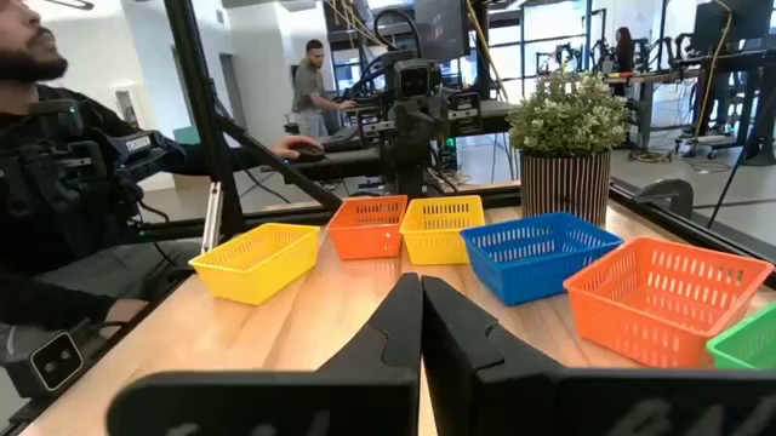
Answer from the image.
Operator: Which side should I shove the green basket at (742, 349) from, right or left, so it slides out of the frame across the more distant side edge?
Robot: right
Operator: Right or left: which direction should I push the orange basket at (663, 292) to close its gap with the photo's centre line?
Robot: left
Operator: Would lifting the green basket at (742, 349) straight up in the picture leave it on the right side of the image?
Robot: yes
